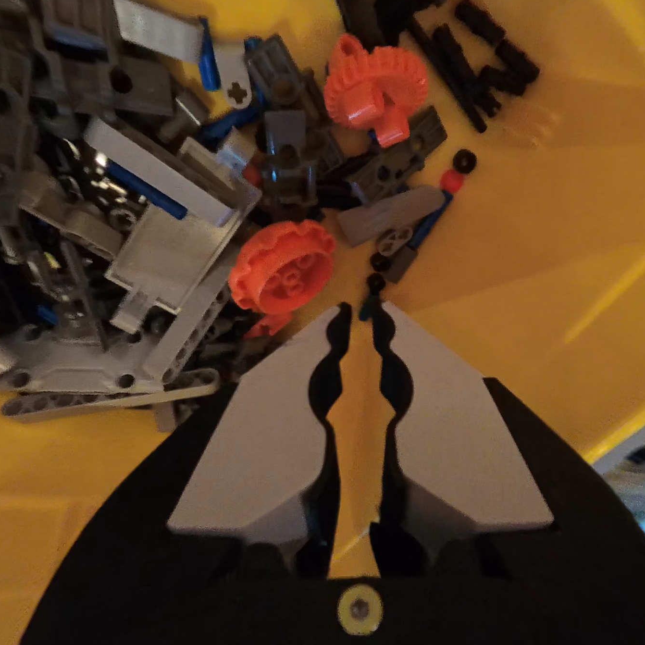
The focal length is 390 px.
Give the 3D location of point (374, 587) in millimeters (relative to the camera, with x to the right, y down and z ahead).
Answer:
(7, 36, 50)

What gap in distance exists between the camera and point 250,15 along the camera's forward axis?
108 mm

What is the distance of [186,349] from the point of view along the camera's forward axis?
5.52 inches

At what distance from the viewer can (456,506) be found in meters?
0.062

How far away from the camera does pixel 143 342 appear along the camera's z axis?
14.6 cm

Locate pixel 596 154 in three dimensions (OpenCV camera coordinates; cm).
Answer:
(7.5, -4.5, 9.9)

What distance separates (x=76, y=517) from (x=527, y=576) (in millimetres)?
144

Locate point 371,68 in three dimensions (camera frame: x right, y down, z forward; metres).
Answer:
(0.014, -0.064, 0.100)

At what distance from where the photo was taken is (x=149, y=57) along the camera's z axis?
0.359 feet

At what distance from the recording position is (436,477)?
0.068 meters

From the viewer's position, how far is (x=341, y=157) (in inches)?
4.98

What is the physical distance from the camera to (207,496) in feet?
0.230

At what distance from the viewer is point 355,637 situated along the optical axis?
0.046 meters
